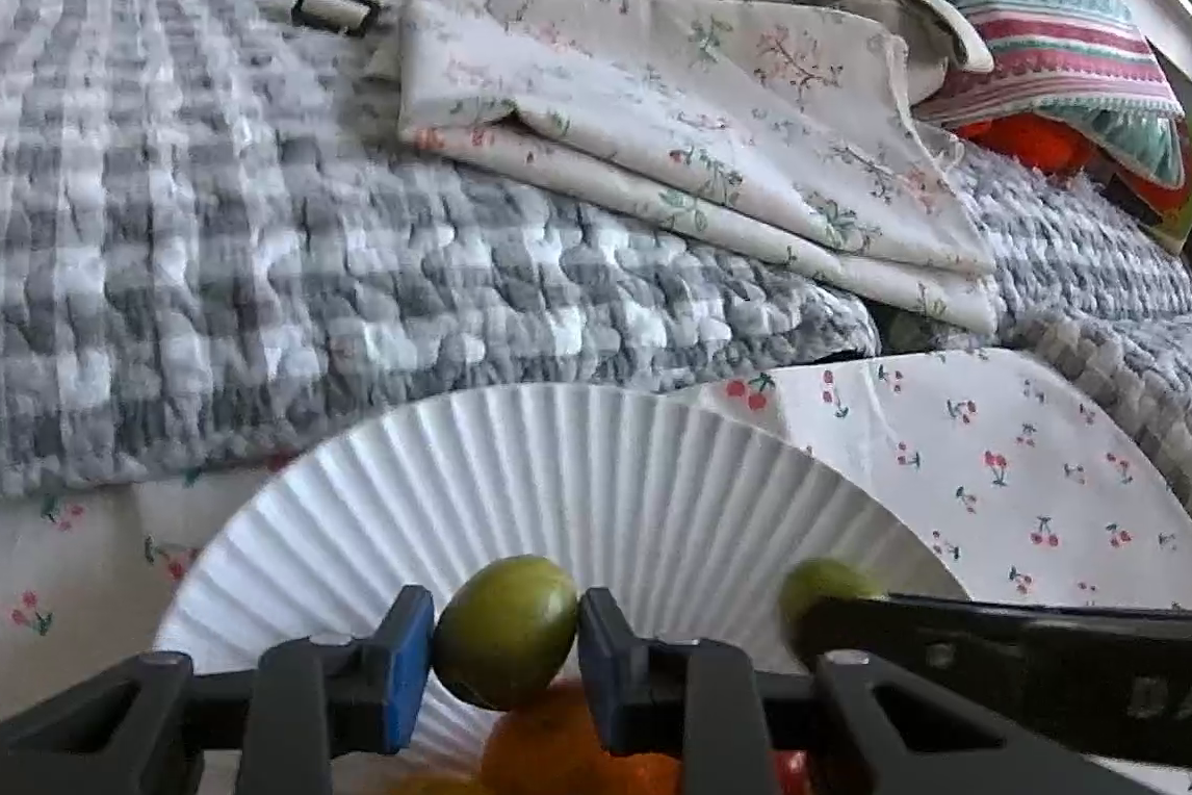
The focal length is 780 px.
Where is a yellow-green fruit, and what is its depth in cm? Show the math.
Location: (502, 641)
Opposite edges: (465, 701), (549, 560)
Apparent span = sqrt((549 - 465)**2 + (701 - 560)**2) = 164 px
Physical span ~ 3.2 cm
Depth = focal length * physical span / apparent span = 780 * 3.2 / 164 = 15.2 cm
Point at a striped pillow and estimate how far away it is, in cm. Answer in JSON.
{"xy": [1074, 58], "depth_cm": 41.0}
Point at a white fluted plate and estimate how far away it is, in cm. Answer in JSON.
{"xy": [681, 510], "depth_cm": 21.1}
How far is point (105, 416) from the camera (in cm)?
19.8
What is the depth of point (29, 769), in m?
0.061
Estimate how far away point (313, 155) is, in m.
0.258
